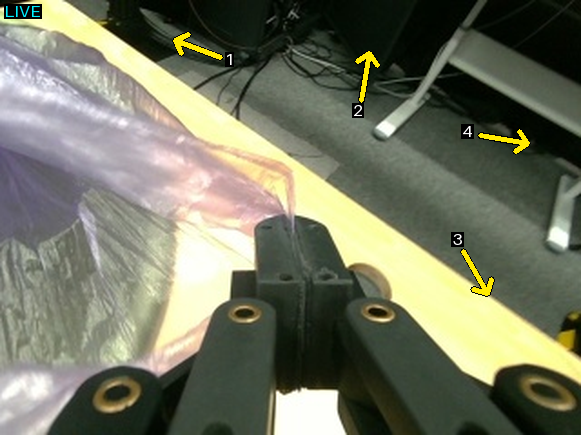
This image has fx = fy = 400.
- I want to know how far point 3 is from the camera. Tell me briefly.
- About 1.31 meters.
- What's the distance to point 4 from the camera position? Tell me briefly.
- Approximately 1.88 meters.
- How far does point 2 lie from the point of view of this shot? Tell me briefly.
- Around 1.64 meters.
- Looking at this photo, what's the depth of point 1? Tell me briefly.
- About 1.58 meters.
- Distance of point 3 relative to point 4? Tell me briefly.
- 0.92 meters
